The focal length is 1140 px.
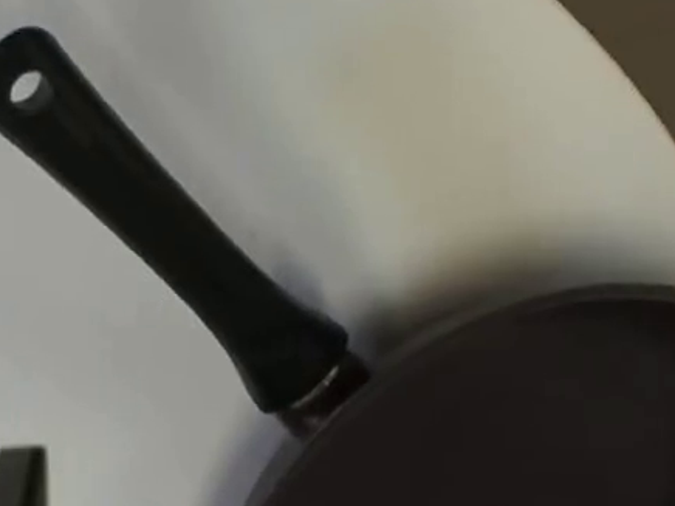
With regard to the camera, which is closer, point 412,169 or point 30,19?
point 30,19

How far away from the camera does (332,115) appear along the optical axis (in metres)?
0.454

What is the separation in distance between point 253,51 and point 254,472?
177 millimetres

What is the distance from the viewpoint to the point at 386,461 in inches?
18.92

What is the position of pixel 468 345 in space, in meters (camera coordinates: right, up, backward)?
(0.052, -0.038, -0.475)

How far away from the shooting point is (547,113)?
19.35 inches

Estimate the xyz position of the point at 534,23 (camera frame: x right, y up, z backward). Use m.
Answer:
(0.075, 0.089, -0.478)

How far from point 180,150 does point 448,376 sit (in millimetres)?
146

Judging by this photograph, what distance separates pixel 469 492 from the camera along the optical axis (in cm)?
50.4

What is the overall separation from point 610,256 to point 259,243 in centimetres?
16.2

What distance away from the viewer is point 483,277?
1.646 feet

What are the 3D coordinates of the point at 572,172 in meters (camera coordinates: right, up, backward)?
(0.095, 0.032, -0.504)

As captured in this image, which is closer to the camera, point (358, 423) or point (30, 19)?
point (30, 19)

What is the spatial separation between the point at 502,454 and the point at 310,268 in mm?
121

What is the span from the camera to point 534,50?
0.481 metres

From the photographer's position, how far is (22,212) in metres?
0.416

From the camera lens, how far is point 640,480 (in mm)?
537

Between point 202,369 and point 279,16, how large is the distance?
142 millimetres

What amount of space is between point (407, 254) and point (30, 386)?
0.165m

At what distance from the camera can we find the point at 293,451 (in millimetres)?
447
